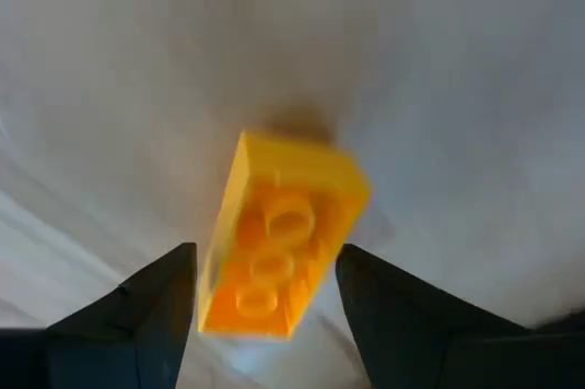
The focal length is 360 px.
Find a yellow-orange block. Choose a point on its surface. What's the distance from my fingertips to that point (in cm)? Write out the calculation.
Where the fingertips would meet: at (273, 262), depth: about 11.0 cm
Yellow-orange block: at (283, 240), depth: about 9.4 cm
Forward = object depth - fingertip depth = 9.4 - 11.0 = -1.6 cm
Right of the fingertips: about 0.1 cm
Down from the fingertips: about -0.8 cm
Straight-line distance = sqrt(forward^2 + right^2 + down^2) = sqrt((-1.6)^2 + 0.1^2 + (-0.8)^2) = 1.8 cm
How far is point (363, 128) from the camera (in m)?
0.105
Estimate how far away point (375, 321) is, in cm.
8.5
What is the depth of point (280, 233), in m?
0.093
